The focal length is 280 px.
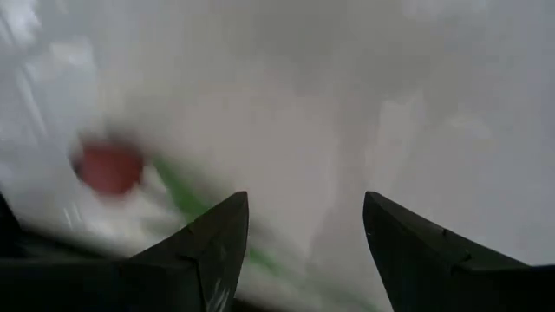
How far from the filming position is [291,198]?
0.569 ft

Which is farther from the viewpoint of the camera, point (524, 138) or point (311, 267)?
point (311, 267)

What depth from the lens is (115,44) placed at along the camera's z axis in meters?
0.144

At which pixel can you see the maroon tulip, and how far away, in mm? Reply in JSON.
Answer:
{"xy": [109, 166], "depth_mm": 189}

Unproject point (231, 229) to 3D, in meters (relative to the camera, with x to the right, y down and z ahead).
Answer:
(-0.014, 0.020, 0.079)

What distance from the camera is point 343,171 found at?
0.154 metres

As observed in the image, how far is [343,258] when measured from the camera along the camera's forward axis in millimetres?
192

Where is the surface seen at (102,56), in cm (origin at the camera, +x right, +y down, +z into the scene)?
(-9.8, -5.5, 15.0)

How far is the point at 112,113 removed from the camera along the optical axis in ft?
0.559

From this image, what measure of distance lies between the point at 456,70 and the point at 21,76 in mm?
241

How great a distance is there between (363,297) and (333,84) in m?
0.166

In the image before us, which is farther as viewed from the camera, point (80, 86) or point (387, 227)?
point (80, 86)

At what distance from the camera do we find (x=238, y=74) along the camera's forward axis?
13.8cm

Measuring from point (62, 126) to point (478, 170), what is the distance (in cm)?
25.2

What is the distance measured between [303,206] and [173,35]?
119 mm

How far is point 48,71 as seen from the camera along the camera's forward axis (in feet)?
0.539

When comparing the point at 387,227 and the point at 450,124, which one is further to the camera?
the point at 450,124

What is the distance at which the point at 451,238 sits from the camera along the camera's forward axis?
0.068 meters
